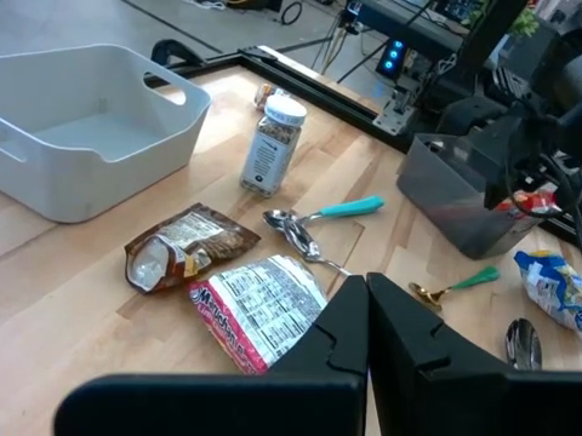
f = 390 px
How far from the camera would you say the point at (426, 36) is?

From the look of it, the point at (426, 36) is 1010 mm from the camera.

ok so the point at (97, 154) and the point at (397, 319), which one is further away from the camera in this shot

Comparing the point at (397, 319) and the point at (97, 154), the more distant object is the point at (97, 154).

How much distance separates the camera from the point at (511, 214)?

The distance from the camera to the point at (511, 214) is 461 mm.

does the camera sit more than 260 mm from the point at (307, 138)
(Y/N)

Y

